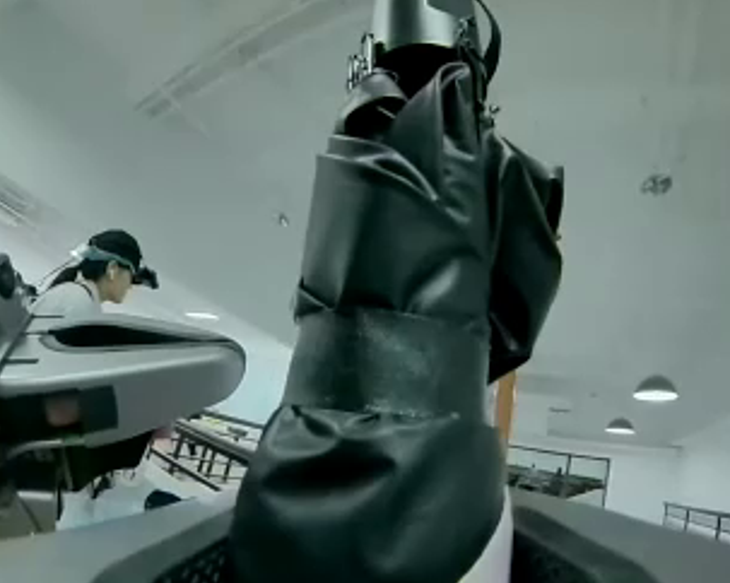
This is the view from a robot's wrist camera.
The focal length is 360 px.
how far away is the point at x=71, y=143 from the camera in this shot
Answer in m. No need to be exact. Leave out the unit.

3.0

Can you tell how far the point at x=331, y=95 is from the camera, in m? No need to be exact. Leave out the unit.

2.6

what is distance of the point at x=531, y=66 to the camera
Answer in m. No need to be exact. Leave out the unit.

2.0

The point at x=603, y=191 to the point at x=531, y=66, how far, in m? No need to be exact. Leave out the unit.

1.4

Looking at this photo, what's the depth of the point at x=603, y=191, in m? No need to be exact. Leave out the unit.

2.7

What depth does the camera see the point at x=536, y=278 at, in m? No need to be exact. Leave out the unit.

0.1

Of the point at x=548, y=6 and the point at x=444, y=379, which sits deeper in the scene?

point at x=548, y=6

How far is the point at x=548, y=6 from the point at x=536, y=278, in m? No need to be exact. Leave out the unit.

2.5

